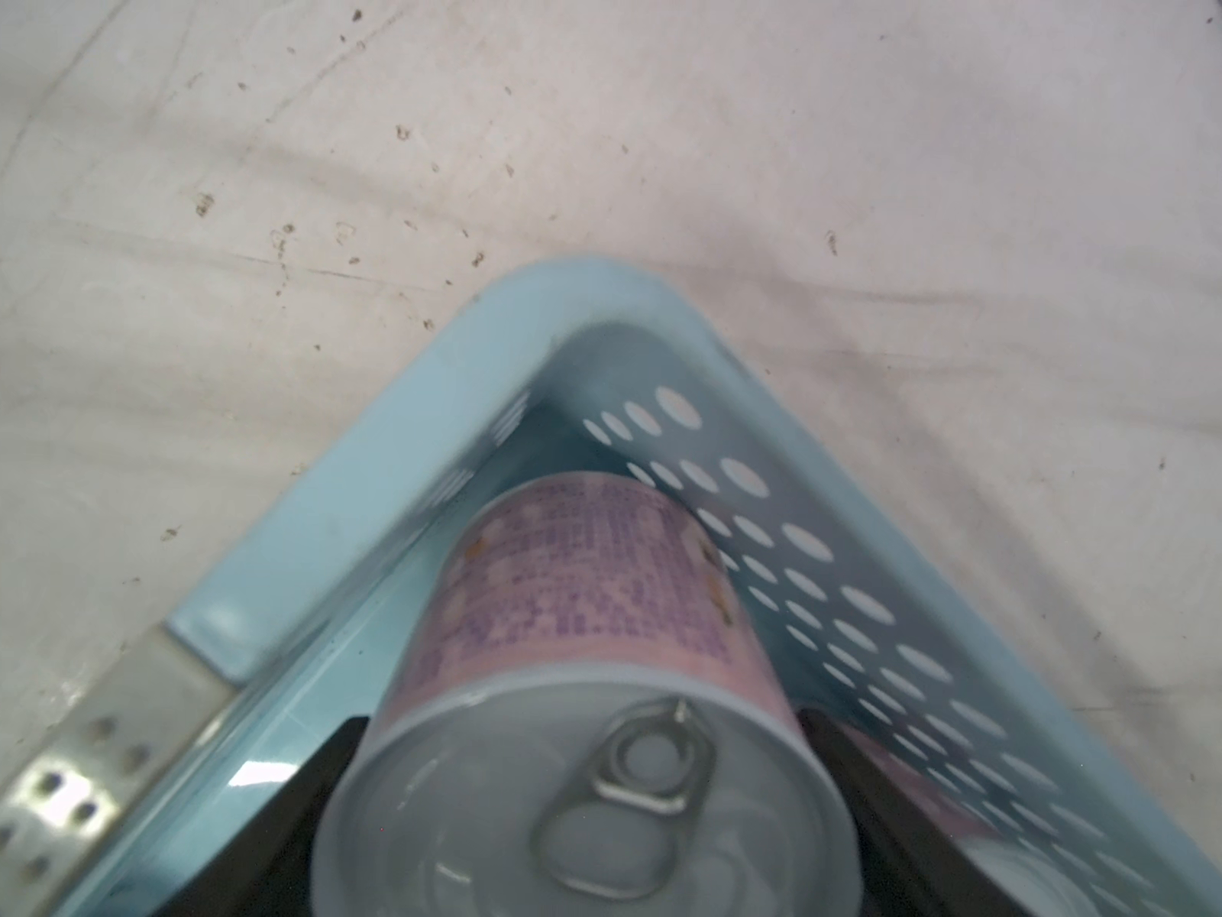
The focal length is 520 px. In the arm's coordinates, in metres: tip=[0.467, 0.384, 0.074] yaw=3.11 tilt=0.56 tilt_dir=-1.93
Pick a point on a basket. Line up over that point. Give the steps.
Basket: at (363, 491)
Going straight down, the gripper lands at: (546, 651)
Gap right in the picture ≈ -0.031 m
Gap up in the picture ≈ 0.044 m
Picture right, in the arm's axes = (cos(yaw), sin(yaw)) = (cos(3.11), sin(3.11)) = (-1.000, 0.032)
Picture up, in the arm's axes = (-sin(yaw), cos(yaw)) = (-0.032, -1.000)
Move = gap right · picture right + gap up · picture up = -0.031 · (-1.000, 0.032) + 0.044 · (-0.032, -1.000) = (0.030, -0.045) m
New position = tip + move = (0.467, 0.384) + (0.030, -0.045) = (0.497, 0.339) m
Length of the move = √(0.030² + (-0.045)²) = 0.054 m
Lined up before the move (within 0.02 m)? 0.054 ≥ 0.02, so no
